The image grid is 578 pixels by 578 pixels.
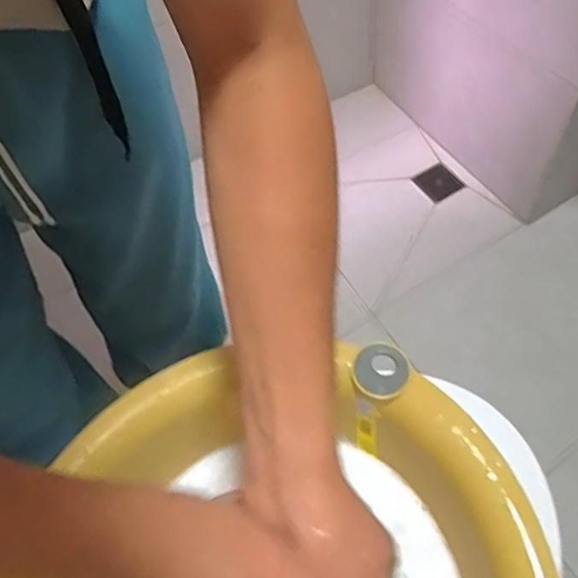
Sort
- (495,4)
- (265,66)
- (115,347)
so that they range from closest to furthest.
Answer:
(265,66), (115,347), (495,4)

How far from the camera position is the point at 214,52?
0.876 ft

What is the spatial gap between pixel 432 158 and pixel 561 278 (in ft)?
1.39

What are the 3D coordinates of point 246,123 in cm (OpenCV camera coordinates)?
(-2.2, -8.8, 28.0)

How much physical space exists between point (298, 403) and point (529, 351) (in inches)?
38.48

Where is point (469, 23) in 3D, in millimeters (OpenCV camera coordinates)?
(371, -547, 1020)

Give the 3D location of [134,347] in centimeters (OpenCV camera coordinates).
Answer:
(-18.9, 6.6, 73.5)

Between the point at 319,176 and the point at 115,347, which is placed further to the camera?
the point at 115,347

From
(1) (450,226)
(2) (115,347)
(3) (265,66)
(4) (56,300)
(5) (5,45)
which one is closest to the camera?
(3) (265,66)

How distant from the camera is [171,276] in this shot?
62.8 cm

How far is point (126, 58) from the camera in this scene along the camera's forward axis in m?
0.45

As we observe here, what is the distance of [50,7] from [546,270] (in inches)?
43.10

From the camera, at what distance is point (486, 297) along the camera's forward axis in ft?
3.89

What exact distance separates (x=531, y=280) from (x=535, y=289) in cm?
2.2

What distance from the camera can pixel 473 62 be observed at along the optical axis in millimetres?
1066

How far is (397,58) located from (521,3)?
395mm

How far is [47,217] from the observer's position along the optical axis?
1.572ft

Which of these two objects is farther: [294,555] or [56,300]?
[56,300]

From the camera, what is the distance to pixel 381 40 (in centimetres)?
125.0

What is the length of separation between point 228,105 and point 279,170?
0.141 ft

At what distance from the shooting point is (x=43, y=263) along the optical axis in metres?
0.61

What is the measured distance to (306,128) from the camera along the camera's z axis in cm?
28.8

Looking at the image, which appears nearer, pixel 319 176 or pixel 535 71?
pixel 319 176
